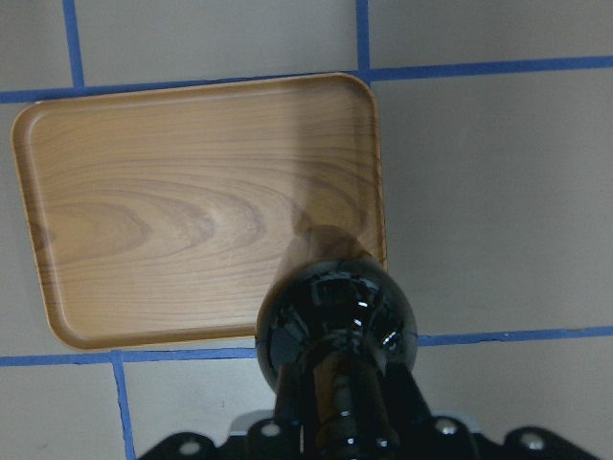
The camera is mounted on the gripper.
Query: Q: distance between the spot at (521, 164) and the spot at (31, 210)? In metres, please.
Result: 0.431
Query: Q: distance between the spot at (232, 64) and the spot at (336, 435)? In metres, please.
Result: 0.328
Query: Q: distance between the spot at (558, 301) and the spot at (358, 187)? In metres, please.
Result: 0.215
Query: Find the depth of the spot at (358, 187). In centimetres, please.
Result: 38.6
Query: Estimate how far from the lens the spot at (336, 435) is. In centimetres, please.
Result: 11.4
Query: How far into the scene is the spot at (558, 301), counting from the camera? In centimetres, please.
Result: 40.8
